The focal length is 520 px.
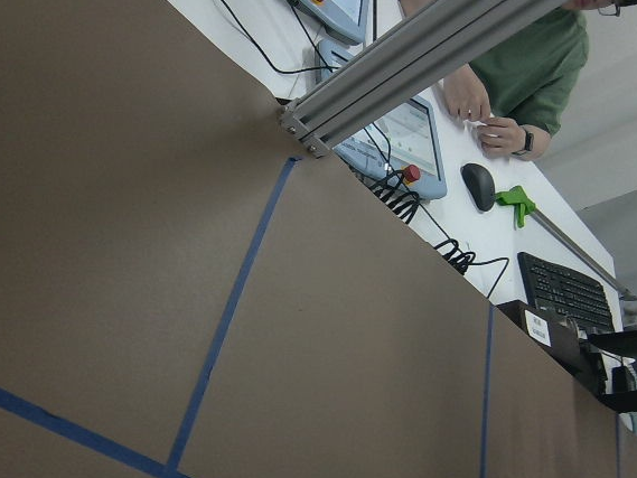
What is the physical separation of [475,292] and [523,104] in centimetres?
83.2

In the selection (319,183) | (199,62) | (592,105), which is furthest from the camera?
(592,105)

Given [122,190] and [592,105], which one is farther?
[592,105]

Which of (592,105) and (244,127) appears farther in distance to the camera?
(592,105)

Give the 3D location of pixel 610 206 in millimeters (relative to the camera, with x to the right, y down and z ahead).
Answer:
(1212, -135, 2174)

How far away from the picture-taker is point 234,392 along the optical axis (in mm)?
437

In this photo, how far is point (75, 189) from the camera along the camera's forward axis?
401mm

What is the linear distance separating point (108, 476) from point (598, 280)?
145.0 cm

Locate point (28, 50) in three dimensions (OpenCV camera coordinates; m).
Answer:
(-0.231, -0.150, 0.411)

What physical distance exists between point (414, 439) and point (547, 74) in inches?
43.34

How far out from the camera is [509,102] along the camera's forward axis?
1.408 meters

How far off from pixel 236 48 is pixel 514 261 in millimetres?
739

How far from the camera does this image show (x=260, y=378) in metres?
0.459

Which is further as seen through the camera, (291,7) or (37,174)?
(291,7)

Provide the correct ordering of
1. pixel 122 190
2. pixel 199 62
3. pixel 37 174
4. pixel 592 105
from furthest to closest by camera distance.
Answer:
pixel 592 105, pixel 199 62, pixel 122 190, pixel 37 174

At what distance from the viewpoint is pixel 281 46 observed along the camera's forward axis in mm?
815

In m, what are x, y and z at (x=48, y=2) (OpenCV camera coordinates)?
(-0.229, -0.200, 0.438)

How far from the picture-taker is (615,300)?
1493mm

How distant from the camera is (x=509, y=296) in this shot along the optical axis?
1062 mm

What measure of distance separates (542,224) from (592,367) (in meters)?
0.371

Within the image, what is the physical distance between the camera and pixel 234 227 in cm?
49.6

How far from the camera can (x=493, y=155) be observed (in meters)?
1.230

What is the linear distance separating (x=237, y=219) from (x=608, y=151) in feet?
7.416
